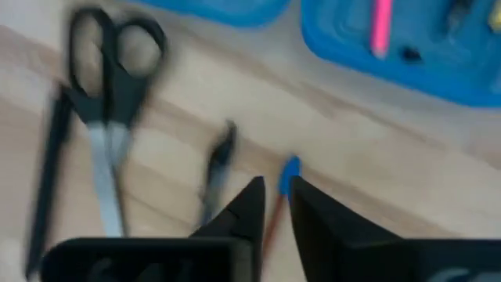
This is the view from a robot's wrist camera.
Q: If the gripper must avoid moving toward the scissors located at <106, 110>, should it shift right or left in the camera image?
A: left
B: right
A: B
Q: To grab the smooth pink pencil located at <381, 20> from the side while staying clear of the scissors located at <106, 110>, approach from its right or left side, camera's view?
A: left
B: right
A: B
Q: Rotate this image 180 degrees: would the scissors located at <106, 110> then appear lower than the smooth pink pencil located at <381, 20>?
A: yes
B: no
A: B
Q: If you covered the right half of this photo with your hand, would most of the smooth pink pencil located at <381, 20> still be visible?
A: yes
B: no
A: B
